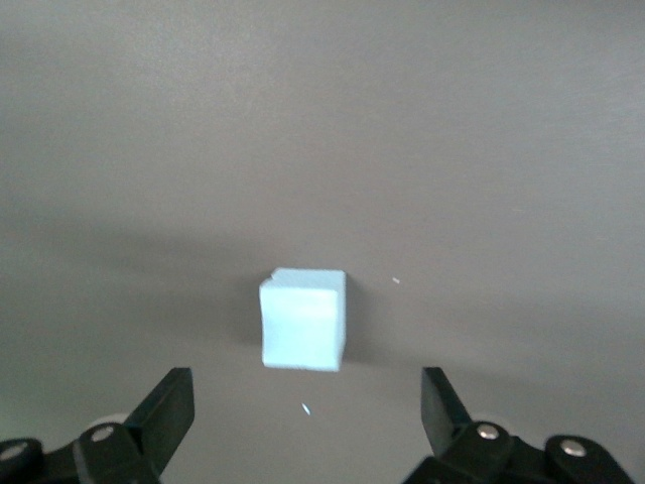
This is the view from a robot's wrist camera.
- What's the z-distance of the blue block from the camera? Round it.
- 0.27 m
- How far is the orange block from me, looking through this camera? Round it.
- I don't see any orange block in this image.
- Guess how far the spot at (x=174, y=459) is from the lens. Round it.
- 0.39 m
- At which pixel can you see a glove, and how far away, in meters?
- I can't find the glove in this picture.
